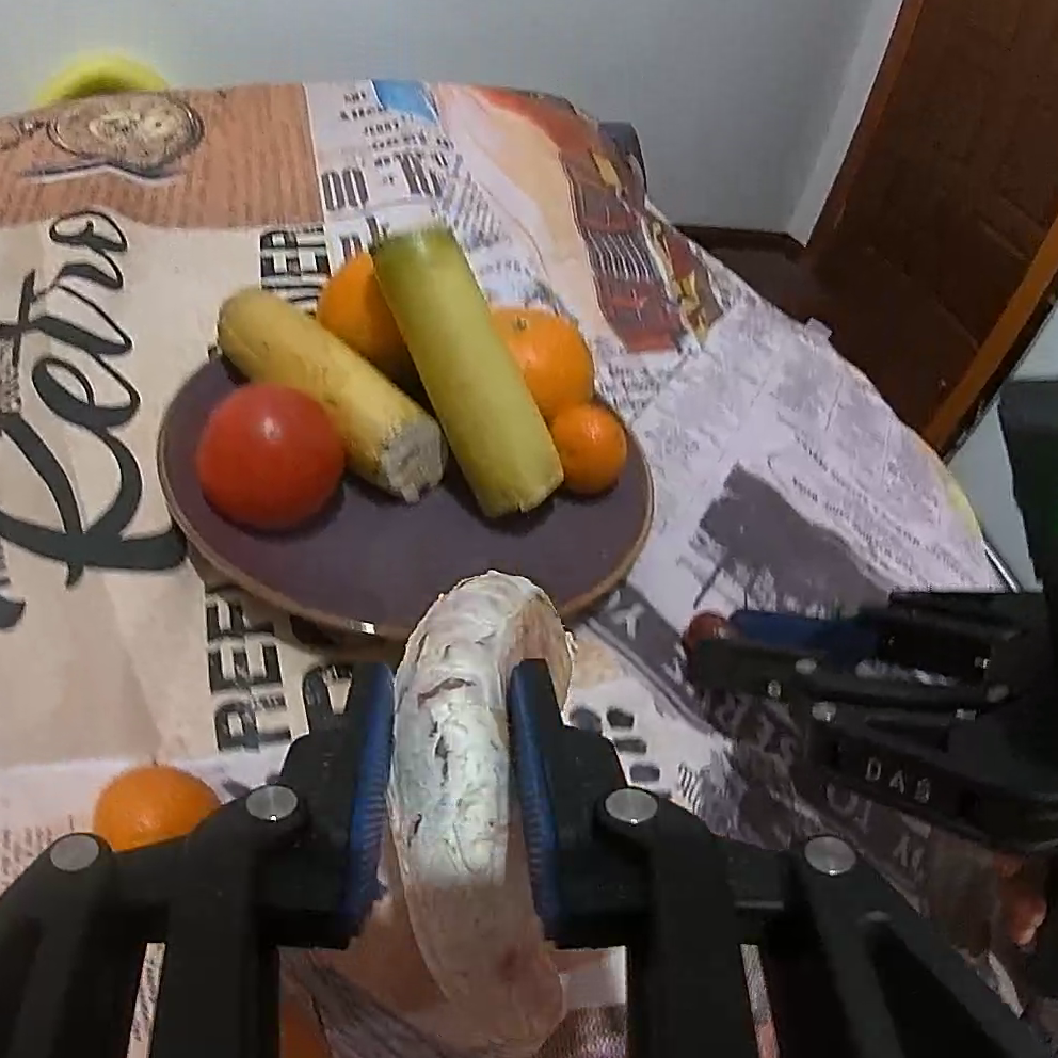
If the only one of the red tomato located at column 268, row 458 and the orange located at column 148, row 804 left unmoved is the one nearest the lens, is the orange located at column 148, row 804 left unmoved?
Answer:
yes
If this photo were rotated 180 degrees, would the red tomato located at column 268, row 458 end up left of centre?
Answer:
no
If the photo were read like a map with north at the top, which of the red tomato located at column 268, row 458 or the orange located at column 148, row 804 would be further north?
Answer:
the red tomato
